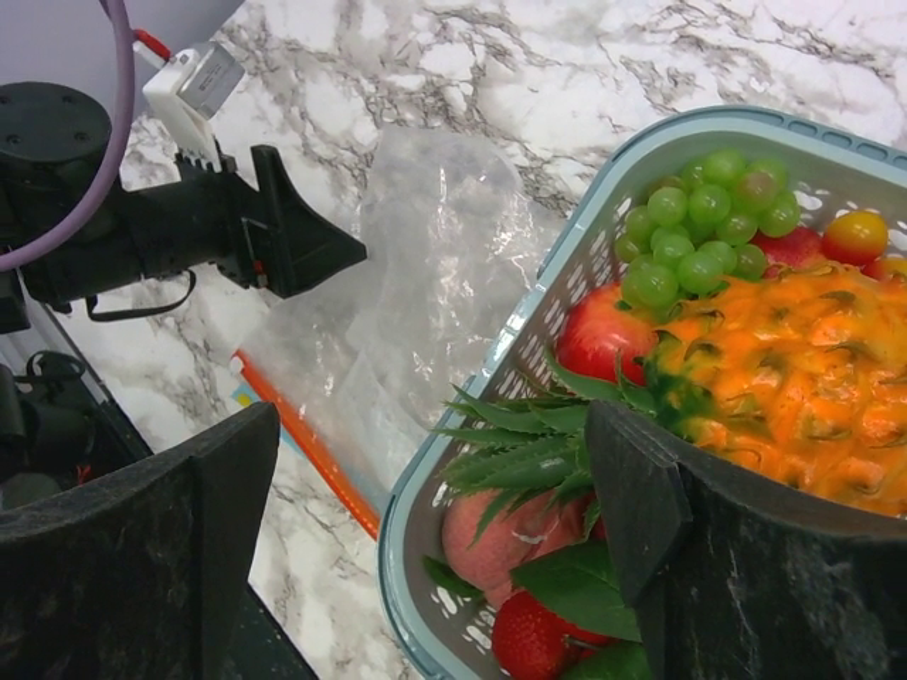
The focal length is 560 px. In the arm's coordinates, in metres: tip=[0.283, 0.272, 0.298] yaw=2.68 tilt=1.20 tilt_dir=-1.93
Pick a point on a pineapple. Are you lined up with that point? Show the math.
Pineapple: at (808, 369)
Spot straight below the gripper: (491, 446)
Offset right in the picture ~ 0.109 m
Offset up in the picture ~ 0.015 m
Picture right, in the arm's axes = (cos(yaw), sin(yaw)) = (cos(2.68), sin(2.68)) = (-0.895, 0.445)
Picture up, in the arm's axes = (-sin(yaw), cos(yaw)) = (-0.445, -0.895)
Move = offset right * picture right + offset up * picture up = 0.109 * (-0.895, 0.445) + 0.015 * (-0.445, -0.895) = (-0.104, 0.035) m
Target = tip + move = (0.283, 0.272) + (-0.104, 0.035) = (0.179, 0.307) m
Distance to move = sqrt((-0.104)**2 + 0.035**2) = 0.110 m
Lined up (within 0.02 m)? 0.110 >= 0.02, so no
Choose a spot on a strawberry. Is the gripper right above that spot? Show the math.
Strawberry: at (532, 639)
Spot straight below the gripper: (491, 446)
Offset right in the picture ~ 0.010 m
Offset up in the picture ~ -0.076 m
Picture right, in the arm's axes = (cos(yaw), sin(yaw)) = (cos(2.68), sin(2.68)) = (-0.895, 0.445)
Picture up, in the arm's axes = (-sin(yaw), cos(yaw)) = (-0.445, -0.895)
Move = offset right * picture right + offset up * picture up = 0.010 * (-0.895, 0.445) + (-0.076) * (-0.445, -0.895) = (0.025, 0.072) m
Target = tip + move = (0.283, 0.272) + (0.025, 0.072) = (0.308, 0.344) m
Distance to move = sqrt(0.025**2 + 0.072**2) = 0.076 m
Lined up (within 0.02 m)? 0.076 >= 0.02, so no
